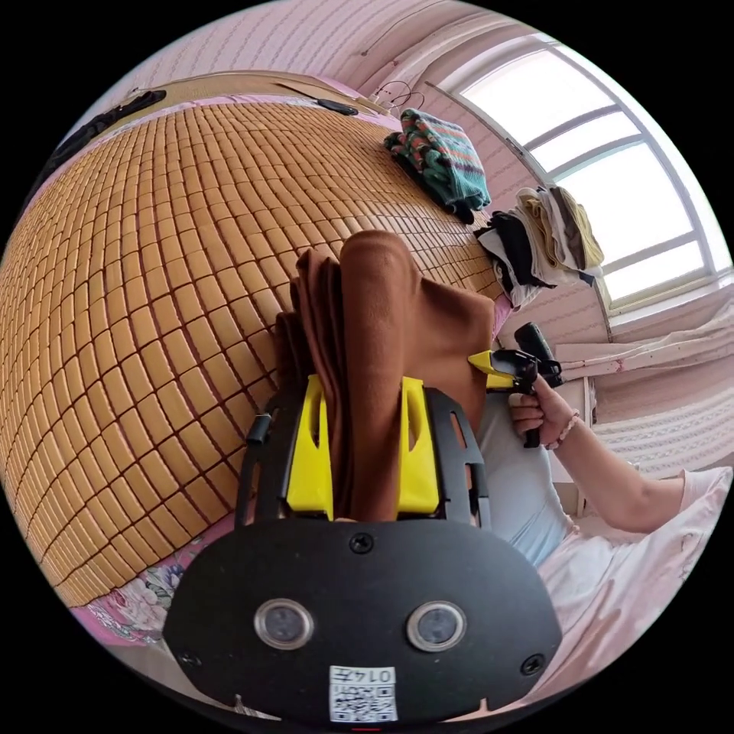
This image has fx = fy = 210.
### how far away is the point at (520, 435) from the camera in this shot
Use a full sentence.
The point at (520, 435) lies at roughly 11.3 inches from the camera.

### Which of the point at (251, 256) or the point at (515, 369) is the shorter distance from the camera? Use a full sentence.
For the point at (251, 256) versus the point at (515, 369), closer to the camera is the point at (251, 256).

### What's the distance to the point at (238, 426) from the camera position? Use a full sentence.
From the viewpoint of this photo, the point at (238, 426) is 6.3 inches away.

